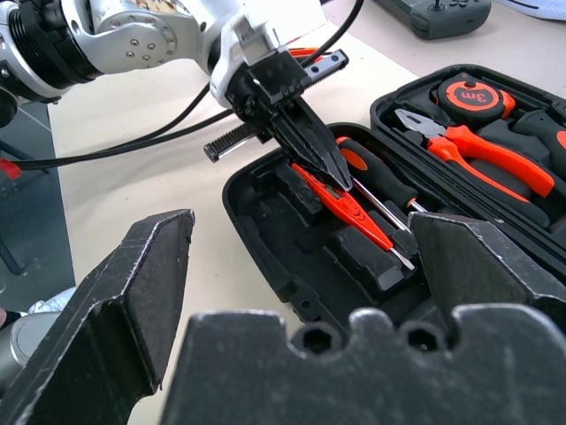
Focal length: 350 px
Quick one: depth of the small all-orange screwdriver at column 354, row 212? About 24.4 centimetres from the camera.
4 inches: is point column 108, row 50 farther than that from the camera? Yep.
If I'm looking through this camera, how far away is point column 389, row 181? About 26.0 centimetres.
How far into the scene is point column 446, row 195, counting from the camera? 24.4 centimetres.
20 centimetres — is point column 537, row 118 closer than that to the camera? Nope.
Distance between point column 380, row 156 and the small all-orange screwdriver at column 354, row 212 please About 6.6 centimetres, straight-line.
